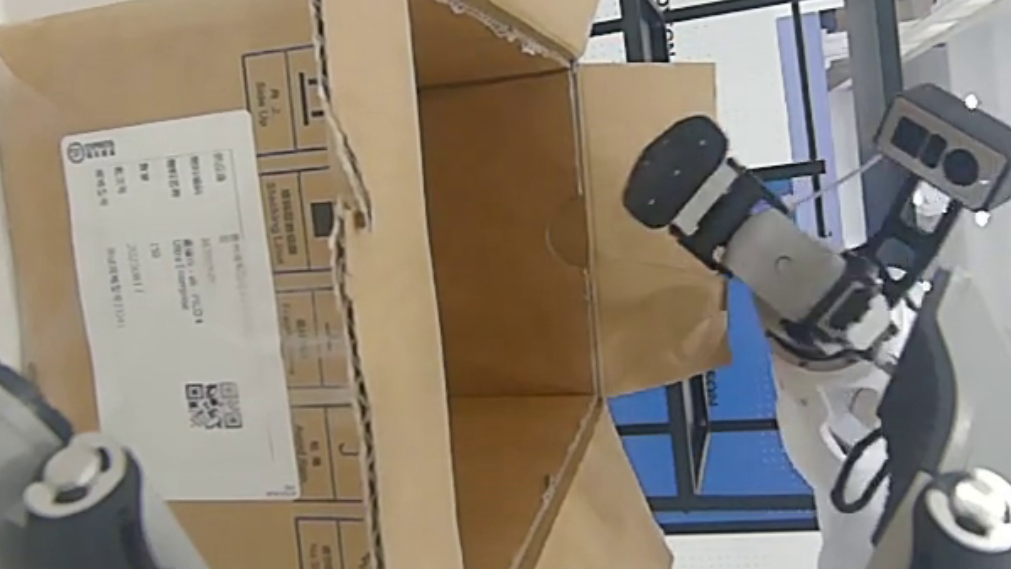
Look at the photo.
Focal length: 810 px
Length of the white label @ x=159, y=201 (longest side)? (in cm)
12.7cm

Estimate how far from the lens the white label @ x=159, y=201 is. (in cm)
26.4cm

How far is the box @ x=257, y=195 from where the picture was taken? (in cm)
25.5cm

